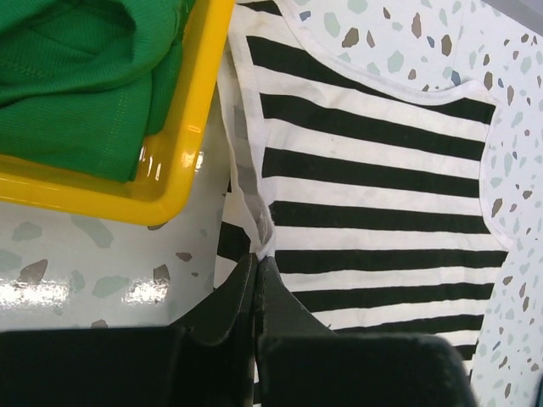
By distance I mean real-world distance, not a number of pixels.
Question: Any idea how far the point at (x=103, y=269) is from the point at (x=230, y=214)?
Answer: It's about 8.9cm.

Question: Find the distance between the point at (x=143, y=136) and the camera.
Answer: About 18.8cm.

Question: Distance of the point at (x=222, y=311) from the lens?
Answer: 8.4cm or so.

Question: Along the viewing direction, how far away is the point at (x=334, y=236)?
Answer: Maybe 27.5cm.

